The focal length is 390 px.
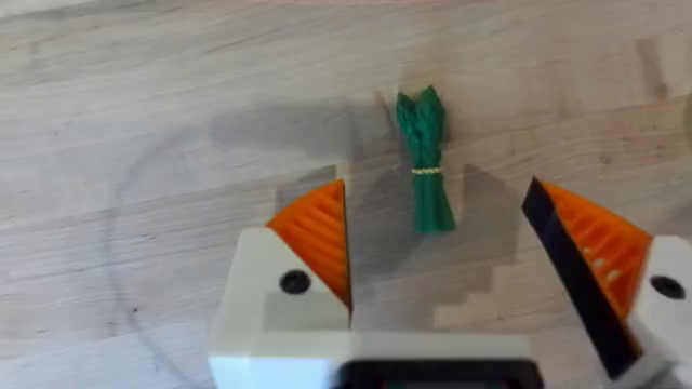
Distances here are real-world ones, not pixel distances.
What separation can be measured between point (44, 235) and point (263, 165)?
0.457 feet

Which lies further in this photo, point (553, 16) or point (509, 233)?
point (509, 233)

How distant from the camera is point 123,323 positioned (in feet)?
0.88

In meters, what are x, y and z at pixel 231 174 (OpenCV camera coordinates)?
(-0.070, -0.015, 0.248)

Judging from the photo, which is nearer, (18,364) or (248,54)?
(248,54)

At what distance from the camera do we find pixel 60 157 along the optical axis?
0.748 ft

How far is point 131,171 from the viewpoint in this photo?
0.780ft

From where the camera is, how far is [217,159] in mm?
244

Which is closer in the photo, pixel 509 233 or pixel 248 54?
pixel 248 54

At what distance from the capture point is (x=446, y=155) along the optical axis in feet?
0.88

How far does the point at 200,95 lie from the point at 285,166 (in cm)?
6.6

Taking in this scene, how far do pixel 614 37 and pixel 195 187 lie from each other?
291 millimetres

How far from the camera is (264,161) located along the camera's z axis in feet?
0.82

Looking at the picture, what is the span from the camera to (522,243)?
30.1 cm

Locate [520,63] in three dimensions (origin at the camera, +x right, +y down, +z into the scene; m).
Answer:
(0.116, -0.088, 0.257)

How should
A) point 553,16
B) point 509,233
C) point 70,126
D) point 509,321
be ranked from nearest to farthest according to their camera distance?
point 70,126 < point 553,16 < point 509,233 < point 509,321

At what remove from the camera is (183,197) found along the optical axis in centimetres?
24.8

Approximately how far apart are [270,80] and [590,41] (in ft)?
0.69

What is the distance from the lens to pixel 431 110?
9.22 inches

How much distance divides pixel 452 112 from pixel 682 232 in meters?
0.23

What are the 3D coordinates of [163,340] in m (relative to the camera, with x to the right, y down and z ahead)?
(-0.127, 0.101, 0.279)

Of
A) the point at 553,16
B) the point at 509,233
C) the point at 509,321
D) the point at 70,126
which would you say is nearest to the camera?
the point at 70,126

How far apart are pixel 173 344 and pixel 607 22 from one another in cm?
36.7
